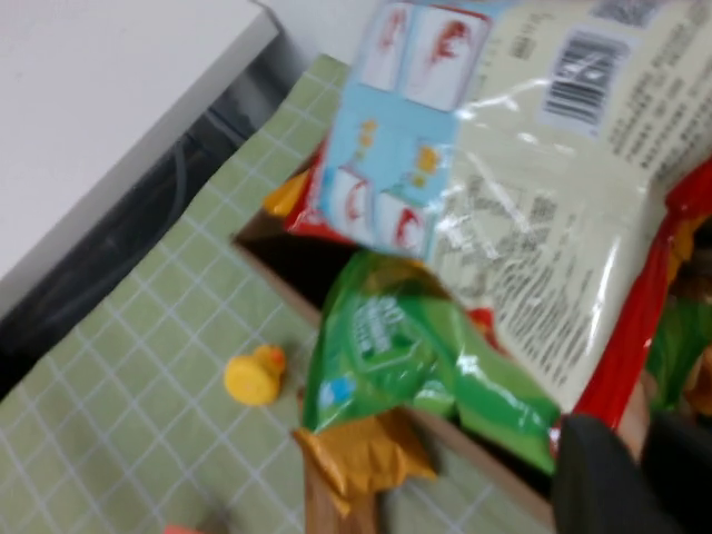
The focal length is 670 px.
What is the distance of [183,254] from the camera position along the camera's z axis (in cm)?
61.7

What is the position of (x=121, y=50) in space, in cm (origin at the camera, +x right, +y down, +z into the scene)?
(-24.8, -24.8, 74.6)

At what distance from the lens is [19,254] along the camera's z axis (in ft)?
2.19

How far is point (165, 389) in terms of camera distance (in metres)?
0.56

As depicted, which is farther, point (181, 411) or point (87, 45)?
point (87, 45)

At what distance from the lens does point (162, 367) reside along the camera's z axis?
0.57 metres

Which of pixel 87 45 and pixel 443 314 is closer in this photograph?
pixel 443 314

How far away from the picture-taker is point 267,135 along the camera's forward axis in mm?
644

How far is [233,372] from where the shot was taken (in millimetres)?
517

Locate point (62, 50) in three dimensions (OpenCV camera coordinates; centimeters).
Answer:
(-33.0, -26.1, 78.6)

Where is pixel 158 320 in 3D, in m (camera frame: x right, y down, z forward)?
(-0.166, 0.041, 0.593)

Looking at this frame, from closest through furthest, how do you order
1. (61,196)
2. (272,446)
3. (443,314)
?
(443,314), (272,446), (61,196)

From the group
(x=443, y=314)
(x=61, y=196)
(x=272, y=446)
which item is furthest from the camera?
(x=61, y=196)

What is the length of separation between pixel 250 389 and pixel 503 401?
246 millimetres

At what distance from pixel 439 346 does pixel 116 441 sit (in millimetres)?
343

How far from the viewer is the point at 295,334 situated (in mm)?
542

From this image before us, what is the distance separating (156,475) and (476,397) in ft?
1.03

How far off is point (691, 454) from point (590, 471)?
20 millimetres

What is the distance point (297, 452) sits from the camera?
1.646ft

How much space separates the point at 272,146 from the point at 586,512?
580 millimetres

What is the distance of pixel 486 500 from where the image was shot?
438mm

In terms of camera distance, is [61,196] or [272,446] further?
[61,196]

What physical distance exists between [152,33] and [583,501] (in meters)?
0.76
